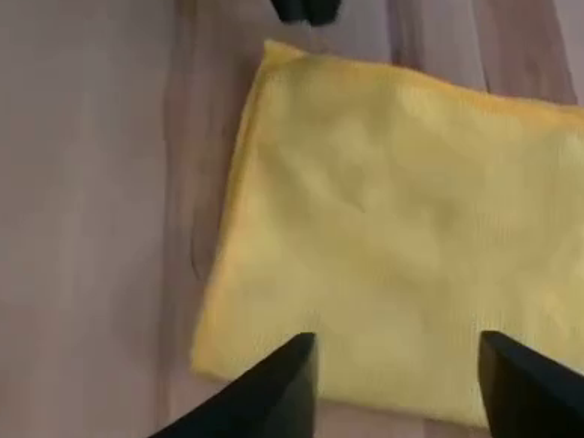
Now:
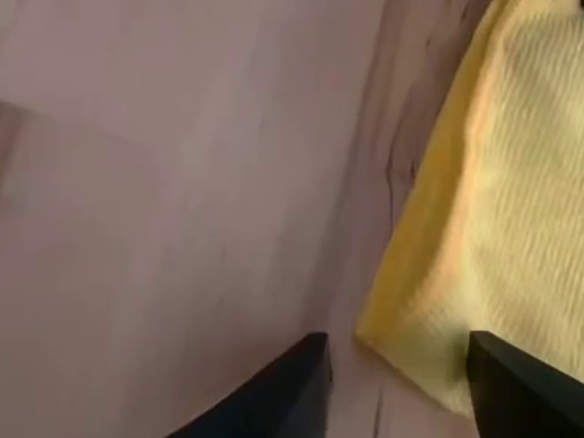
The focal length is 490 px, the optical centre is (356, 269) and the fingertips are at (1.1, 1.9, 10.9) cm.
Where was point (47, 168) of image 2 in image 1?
out of view
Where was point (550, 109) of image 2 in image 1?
[295, 185]
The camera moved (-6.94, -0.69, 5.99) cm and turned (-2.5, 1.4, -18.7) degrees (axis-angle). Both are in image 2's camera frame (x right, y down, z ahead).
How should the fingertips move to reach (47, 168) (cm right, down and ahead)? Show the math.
Match in image 1: out of view, so can't triangulate
Depth ≈ 10.3 cm
Right of the camera = (x − centre x) × depth ÷ focal length = (47 − 356) × 10.3 ÷ 490 = -6.5 cm
Down from the camera = (y − centre y) × depth ÷ focal length = (168 − 269) × 10.3 ÷ 490 = -2.1 cm
Offset = (right, down, depth) − fingertips = (-6.5, -2.1, 10.3) − (1.1, 1.9, 10.9) = (-7.6, -4.0, -0.6) cm
Between the fingers? no
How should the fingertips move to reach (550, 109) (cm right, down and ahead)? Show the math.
Match in image 1: (295, 185)
Lens distortion: small
Corrected for the turn = (295, 185) rotated by (2.5, -1.4, 18.7) degrees = (316, 146)
Disparity in x = 316 − 550 = -234 px
Pixels from centre = 316 − 356 = -40 px
Depth = (focal length × move right − pixels from centre × move ahead) ÷ disparity = (490 × (-6.94) − (-40) × 5.99) ÷ (-234) = (-3400.6 − (-239.6)) ÷ (-234) = -3161 ÷ (-234) = 13.5 cm
Right of the camera = (x − centre x) × depth ÷ focal length = (550 − 356) × 13.5 ÷ 490 = 5.3 cm
Down from the camera = (y − centre y) × depth ÷ focal length = (109 − 269) × 13.5 ÷ 490 = -4.4 cm
Offset = (right, down, depth) − fingertips = (5.3, -4.4, 13.5) − (1.1, 1.9, 10.9) = (4.2, -6.3, 2.6) cm
Between the fingers? no
